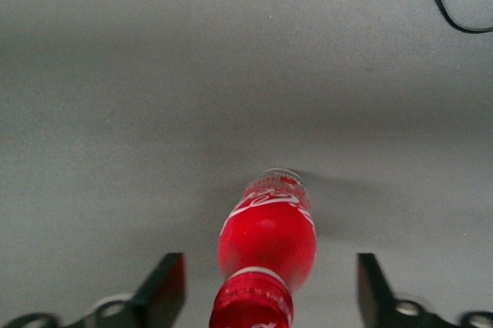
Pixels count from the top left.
whats the distance to the small red coke bottle at (x=268, y=244) from the gripper fingers
Give it in m.
-> 0.01 m
